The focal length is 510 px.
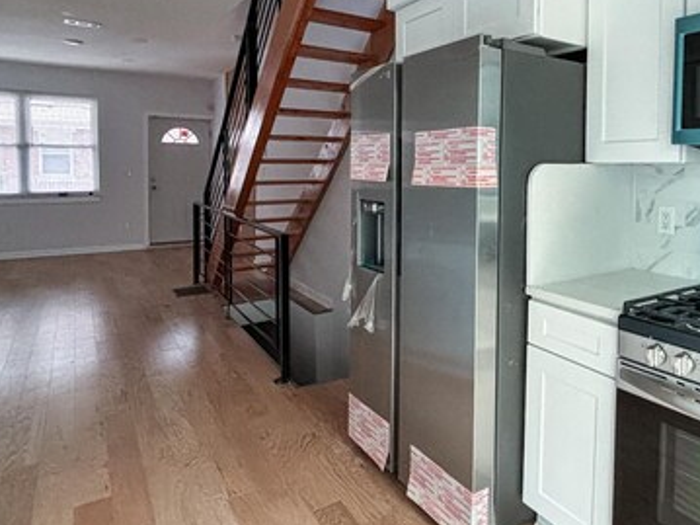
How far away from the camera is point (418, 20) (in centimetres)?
220

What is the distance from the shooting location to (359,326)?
2475 millimetres

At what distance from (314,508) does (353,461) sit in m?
0.35

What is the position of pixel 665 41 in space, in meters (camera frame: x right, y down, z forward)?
(1.06, -0.74, 1.47)

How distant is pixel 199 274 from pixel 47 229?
3.07 meters

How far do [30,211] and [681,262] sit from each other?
27.5 ft

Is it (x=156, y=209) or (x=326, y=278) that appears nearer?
(x=326, y=278)

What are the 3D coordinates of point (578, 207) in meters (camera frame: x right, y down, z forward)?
(0.90, -0.21, 1.86)

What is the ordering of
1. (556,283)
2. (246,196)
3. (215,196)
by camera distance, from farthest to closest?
(215,196)
(246,196)
(556,283)

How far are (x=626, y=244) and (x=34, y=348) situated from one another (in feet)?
13.7

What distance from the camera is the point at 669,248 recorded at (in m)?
1.86

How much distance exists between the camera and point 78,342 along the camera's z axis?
14.5 feet

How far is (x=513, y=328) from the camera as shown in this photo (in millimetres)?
1850

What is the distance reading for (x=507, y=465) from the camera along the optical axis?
1.93m

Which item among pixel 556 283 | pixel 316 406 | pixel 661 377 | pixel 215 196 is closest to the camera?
pixel 661 377

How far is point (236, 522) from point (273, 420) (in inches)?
31.0

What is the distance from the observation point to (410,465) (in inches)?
87.0

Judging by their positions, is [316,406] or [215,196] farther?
[215,196]

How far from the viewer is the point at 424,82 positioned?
73.8 inches

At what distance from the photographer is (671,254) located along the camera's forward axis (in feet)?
6.09

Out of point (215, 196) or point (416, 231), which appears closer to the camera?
point (416, 231)

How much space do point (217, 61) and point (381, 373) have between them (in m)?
5.98

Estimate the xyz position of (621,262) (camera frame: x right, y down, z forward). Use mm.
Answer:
(1147, 1, 1996)
